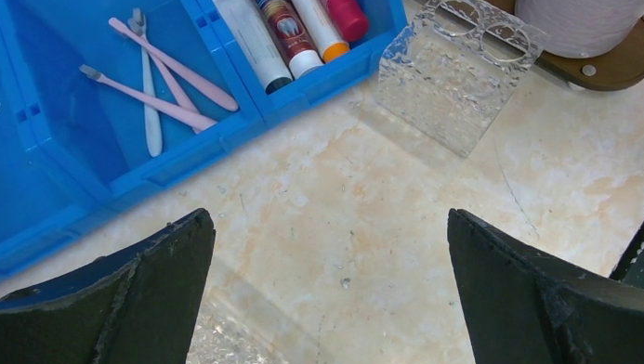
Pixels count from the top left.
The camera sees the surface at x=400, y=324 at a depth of 33 cm.
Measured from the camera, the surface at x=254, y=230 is 37 cm away.
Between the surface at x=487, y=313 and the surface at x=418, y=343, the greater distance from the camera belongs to the surface at x=418, y=343.
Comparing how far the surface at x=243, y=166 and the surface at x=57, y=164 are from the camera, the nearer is the surface at x=57, y=164.
